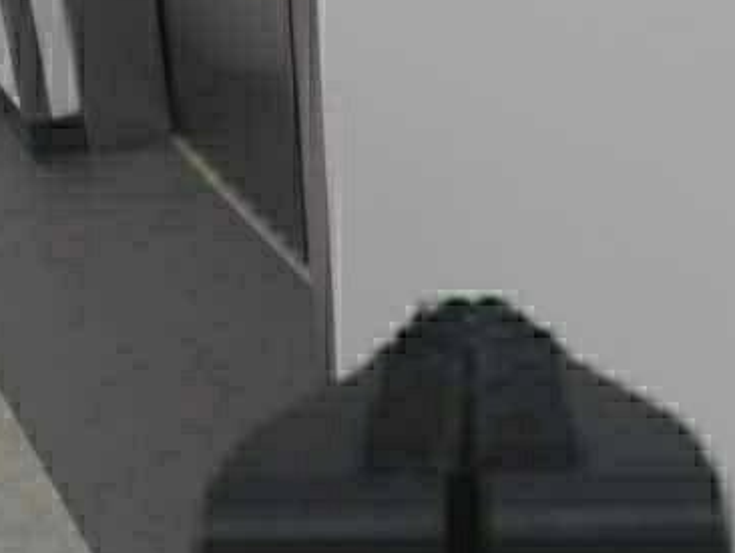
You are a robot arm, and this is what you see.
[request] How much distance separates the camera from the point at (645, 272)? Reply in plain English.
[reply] About 86.8 centimetres from the camera.
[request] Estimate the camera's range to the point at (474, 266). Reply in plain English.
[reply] 107.8 centimetres from the camera.
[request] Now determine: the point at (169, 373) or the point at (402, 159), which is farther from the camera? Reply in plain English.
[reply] The point at (169, 373) is more distant.
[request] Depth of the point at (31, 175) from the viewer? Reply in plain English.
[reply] That's 243.3 centimetres.
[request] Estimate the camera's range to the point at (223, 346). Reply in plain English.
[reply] Depth: 199.9 centimetres.
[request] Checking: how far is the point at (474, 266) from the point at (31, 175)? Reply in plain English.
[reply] 153.5 centimetres
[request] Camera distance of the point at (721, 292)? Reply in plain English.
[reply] About 80.0 centimetres from the camera.
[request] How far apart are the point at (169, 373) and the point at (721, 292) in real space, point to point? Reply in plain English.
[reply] Estimated: 126.9 centimetres.
